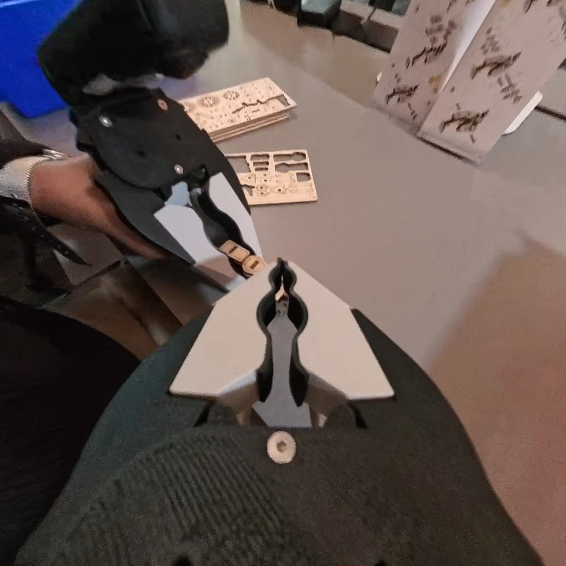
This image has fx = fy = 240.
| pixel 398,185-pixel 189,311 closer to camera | pixel 189,311 |
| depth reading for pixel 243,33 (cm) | 48.1 |
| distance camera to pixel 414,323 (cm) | 20.9 |
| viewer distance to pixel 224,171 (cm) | 18.9 |
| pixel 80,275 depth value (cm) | 71.9 |
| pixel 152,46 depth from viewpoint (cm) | 8.8 |
